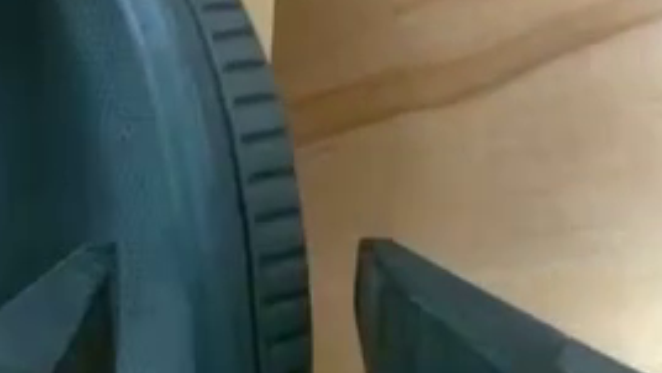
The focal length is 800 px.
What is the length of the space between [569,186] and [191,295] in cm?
6.9

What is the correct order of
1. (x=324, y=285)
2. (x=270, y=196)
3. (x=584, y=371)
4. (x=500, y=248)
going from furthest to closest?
(x=324, y=285)
(x=500, y=248)
(x=270, y=196)
(x=584, y=371)

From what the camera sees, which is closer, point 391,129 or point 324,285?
point 391,129

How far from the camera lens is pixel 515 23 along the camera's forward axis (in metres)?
0.142

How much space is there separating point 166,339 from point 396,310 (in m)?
0.033

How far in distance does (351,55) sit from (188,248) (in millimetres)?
77

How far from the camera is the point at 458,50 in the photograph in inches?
5.90

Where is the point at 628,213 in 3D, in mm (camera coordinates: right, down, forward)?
(45, 4, 135)

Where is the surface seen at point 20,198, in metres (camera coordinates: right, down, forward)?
(-0.050, 0.002, 0.123)

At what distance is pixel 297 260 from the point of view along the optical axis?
0.106 m

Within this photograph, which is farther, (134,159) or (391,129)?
(391,129)

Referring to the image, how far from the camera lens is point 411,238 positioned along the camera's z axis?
0.165 m

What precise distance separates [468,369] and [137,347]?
0.053 m

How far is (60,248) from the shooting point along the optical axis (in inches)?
4.71

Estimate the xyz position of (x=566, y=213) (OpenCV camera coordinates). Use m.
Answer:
(0.038, 0.004, 0.142)

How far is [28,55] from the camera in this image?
116 mm

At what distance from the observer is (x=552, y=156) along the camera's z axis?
0.141 m

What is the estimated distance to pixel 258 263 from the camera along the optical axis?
4.04 inches

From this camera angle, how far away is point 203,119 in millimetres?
100

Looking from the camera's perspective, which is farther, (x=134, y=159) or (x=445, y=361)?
(x=134, y=159)

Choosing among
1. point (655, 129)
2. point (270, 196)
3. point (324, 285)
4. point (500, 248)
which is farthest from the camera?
point (324, 285)

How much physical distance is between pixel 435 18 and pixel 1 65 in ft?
0.259
